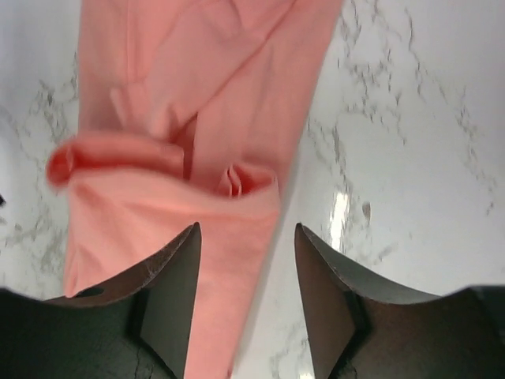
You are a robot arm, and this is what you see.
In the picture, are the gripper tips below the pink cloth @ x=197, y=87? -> Yes.
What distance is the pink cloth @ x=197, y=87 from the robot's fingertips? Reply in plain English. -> Estimated at 14.8 centimeters.
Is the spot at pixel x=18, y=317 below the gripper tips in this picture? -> Yes.
